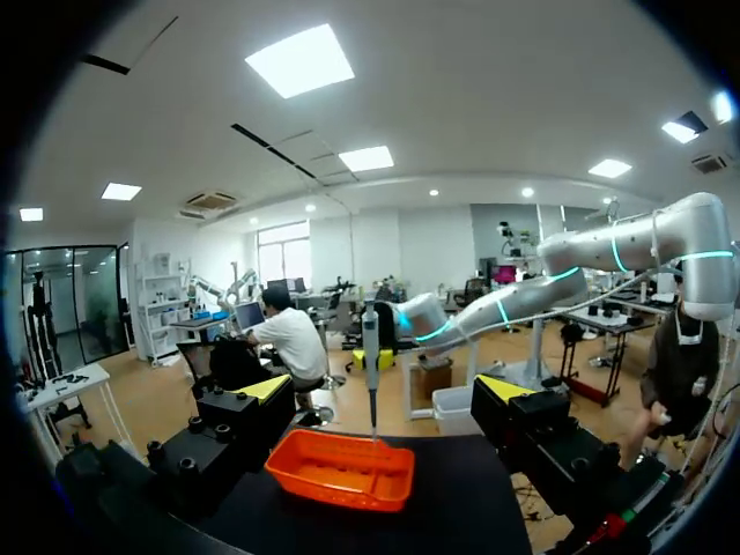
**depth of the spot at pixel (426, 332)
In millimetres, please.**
~612 mm

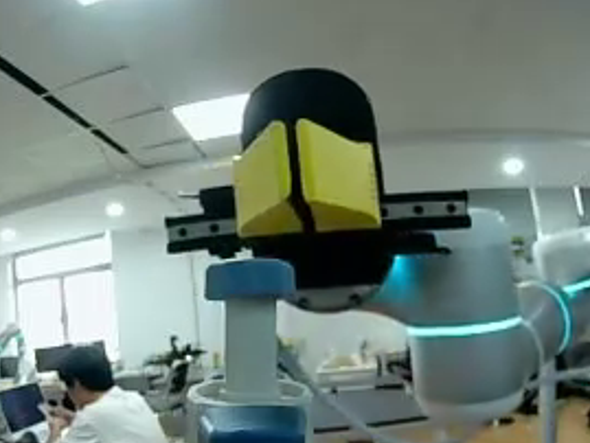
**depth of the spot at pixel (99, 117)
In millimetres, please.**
~2893 mm

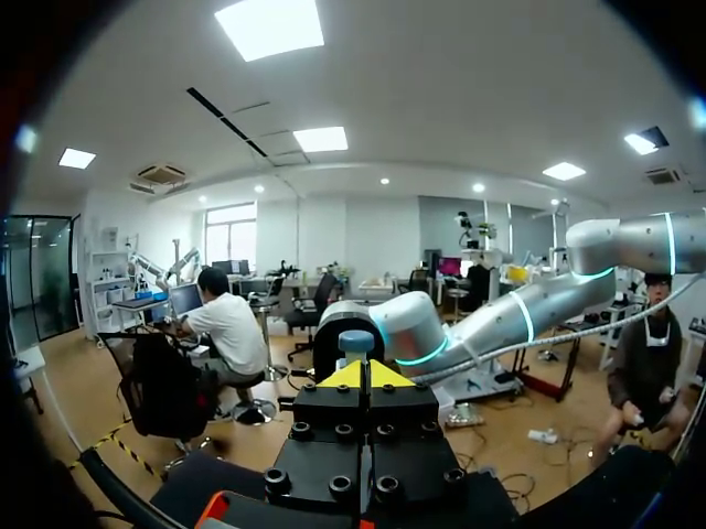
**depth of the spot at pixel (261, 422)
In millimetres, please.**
~1369 mm

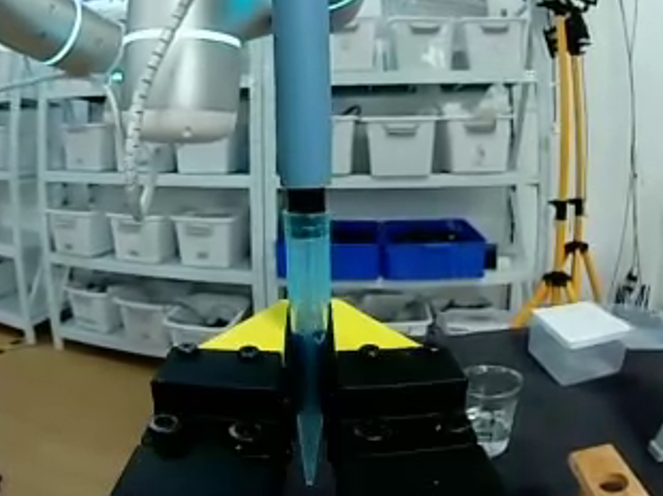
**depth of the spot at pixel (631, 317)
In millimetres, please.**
~615 mm

